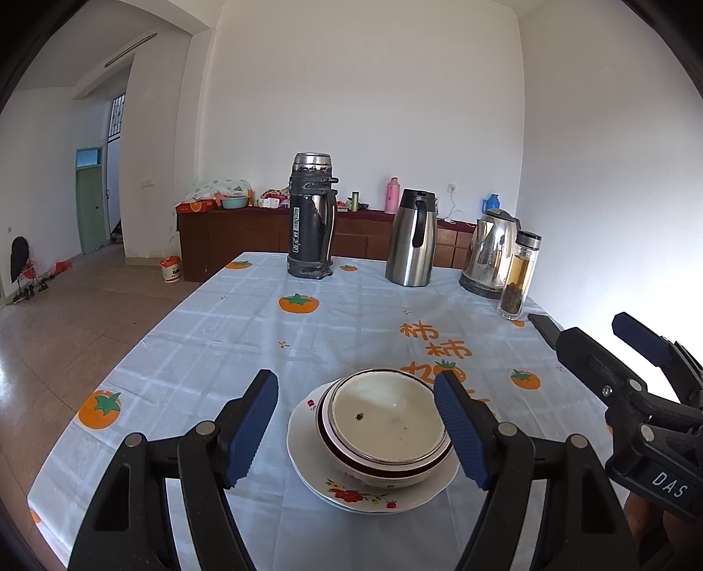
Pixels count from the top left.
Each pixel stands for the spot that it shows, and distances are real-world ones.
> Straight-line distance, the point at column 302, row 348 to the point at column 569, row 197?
2.31m
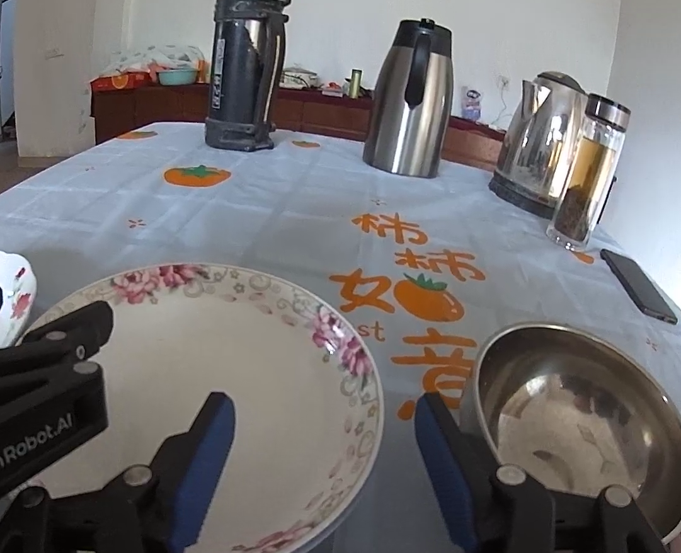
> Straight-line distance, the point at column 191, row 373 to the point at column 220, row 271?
0.06m
